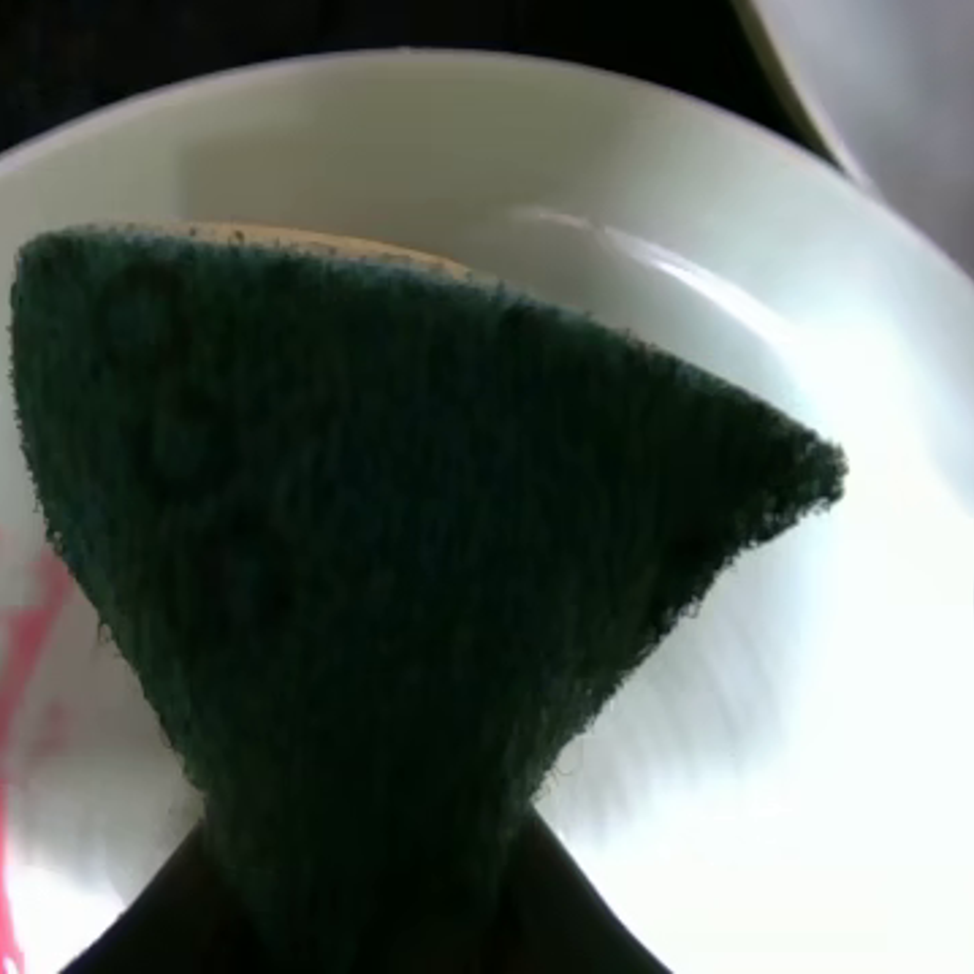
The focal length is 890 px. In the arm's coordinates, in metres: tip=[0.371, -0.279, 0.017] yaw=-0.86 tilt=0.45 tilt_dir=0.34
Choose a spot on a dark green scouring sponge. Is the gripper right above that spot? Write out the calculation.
Dark green scouring sponge: at (405, 497)
Going straight down, the gripper lands at: (364, 799)
Error right in the picture ~ -0.003 m
Error up in the picture ~ 0.034 m
Picture right, in the arm's axes = (cos(yaw), sin(yaw)) = (cos(-0.86), sin(-0.86)) = (0.652, -0.758)
Picture up, in the arm's axes = (-sin(yaw), cos(yaw)) = (0.758, 0.652)
Move = error right * picture right + error up * picture up = -0.003 * (0.652, -0.758) + 0.034 * (0.758, 0.652) = (0.024, 0.024) m
Target = tip + move = (0.371, -0.279) + (0.024, 0.024) = (0.395, -0.255) m
Distance to move = sqrt(0.024**2 + 0.024**2) = 0.034 m
Lined up (within 0.02 m)? 0.034 >= 0.02, so no
